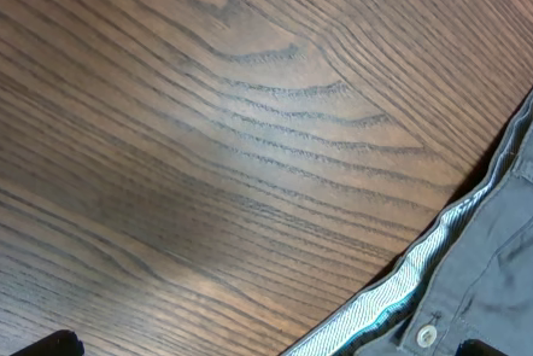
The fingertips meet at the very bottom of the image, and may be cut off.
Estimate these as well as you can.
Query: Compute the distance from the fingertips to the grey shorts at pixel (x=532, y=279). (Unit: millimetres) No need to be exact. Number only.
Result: 259
